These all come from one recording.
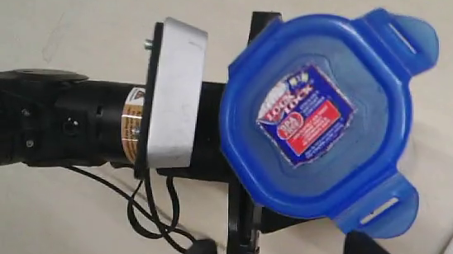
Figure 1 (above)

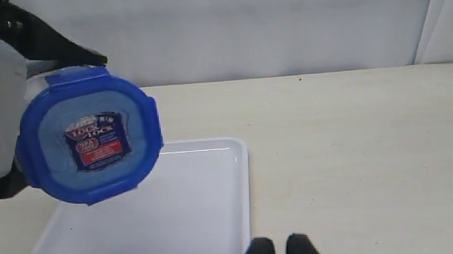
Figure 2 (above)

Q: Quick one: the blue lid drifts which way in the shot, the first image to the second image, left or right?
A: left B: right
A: A: left
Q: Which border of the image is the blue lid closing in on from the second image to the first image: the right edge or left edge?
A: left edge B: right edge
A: B: right edge
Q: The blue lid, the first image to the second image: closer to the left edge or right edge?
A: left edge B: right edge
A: A: left edge
